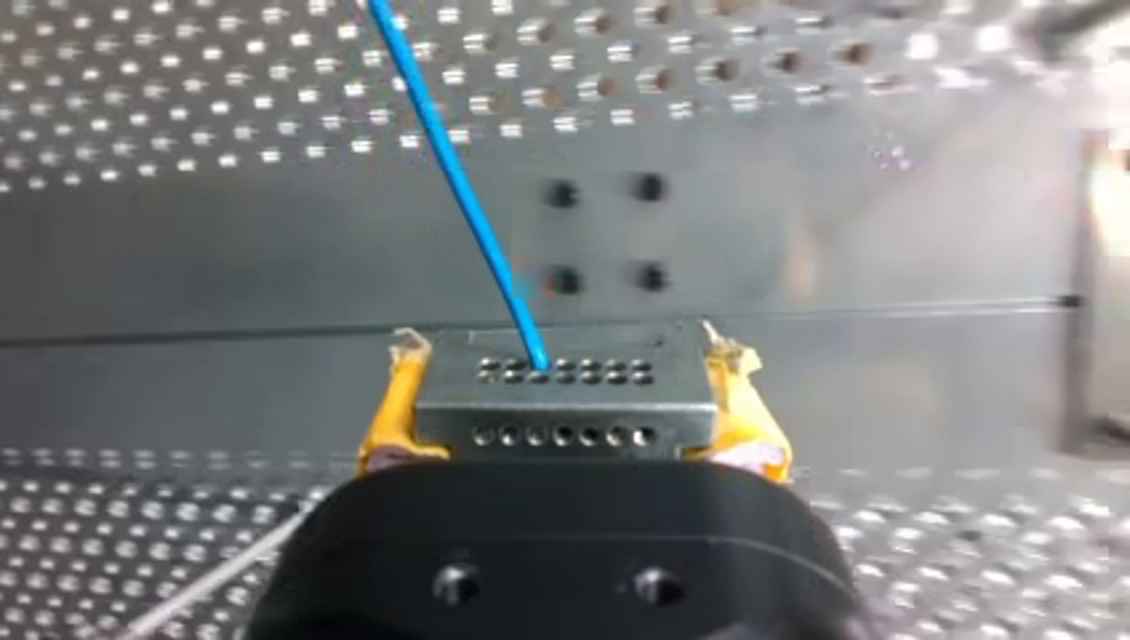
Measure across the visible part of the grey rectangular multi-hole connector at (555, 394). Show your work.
True size ≈ 4.1 cm
Opposite edges: (419, 396), (709, 392)
Size in the image = √((709 - 419)² + (396 - 392)²) = 290 px
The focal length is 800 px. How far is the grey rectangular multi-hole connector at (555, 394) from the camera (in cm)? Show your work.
Distance = focal length × true size / size in the image = 800 × 4.1 / 290 = 11.3 cm
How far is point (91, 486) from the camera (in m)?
0.38
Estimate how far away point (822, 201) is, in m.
0.27
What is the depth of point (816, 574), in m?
0.08
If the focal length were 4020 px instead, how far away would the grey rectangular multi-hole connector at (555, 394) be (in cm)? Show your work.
Distance = focal length × true size / size in the image = 4020 × 4.1 / 290 = 56.8 cm
